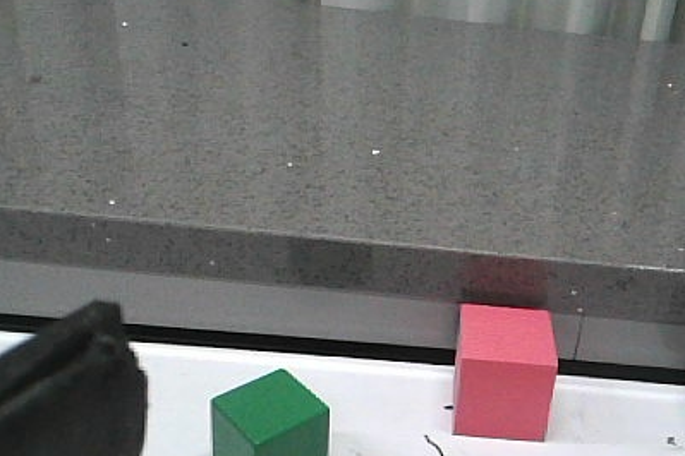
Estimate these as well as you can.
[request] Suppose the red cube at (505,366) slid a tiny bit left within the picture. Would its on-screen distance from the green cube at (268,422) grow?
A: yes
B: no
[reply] B: no
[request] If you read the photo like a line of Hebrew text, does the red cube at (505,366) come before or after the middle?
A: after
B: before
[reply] B: before
